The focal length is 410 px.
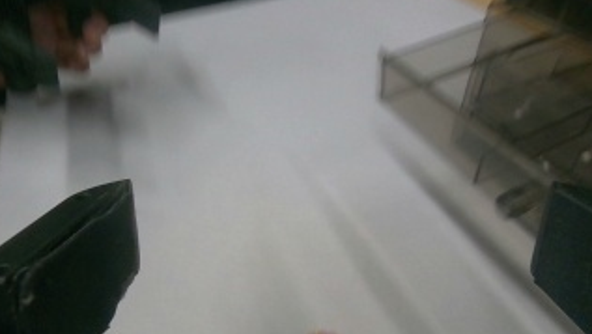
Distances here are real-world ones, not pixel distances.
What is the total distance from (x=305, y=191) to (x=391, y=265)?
77mm

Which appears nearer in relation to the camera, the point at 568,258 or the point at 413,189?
the point at 568,258

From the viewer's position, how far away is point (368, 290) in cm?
21.9

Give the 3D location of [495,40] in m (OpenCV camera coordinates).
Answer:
(0.114, -0.073, 0.233)

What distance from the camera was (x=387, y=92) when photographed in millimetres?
217

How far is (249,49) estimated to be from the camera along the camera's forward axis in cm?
42.8

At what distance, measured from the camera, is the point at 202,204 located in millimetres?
272

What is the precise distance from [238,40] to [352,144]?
0.21 m

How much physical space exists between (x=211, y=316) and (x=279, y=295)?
0.122ft

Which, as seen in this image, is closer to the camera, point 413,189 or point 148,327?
point 148,327

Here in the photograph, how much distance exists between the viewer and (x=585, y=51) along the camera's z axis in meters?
0.19

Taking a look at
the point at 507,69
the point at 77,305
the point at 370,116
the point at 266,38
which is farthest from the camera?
the point at 266,38

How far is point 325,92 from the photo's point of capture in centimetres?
35.9

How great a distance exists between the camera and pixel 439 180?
0.28m

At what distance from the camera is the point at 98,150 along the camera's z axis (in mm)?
321

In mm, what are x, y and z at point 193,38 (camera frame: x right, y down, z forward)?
(-115, -145, 456)

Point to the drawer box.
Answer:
(553, 90)

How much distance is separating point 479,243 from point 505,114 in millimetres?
80
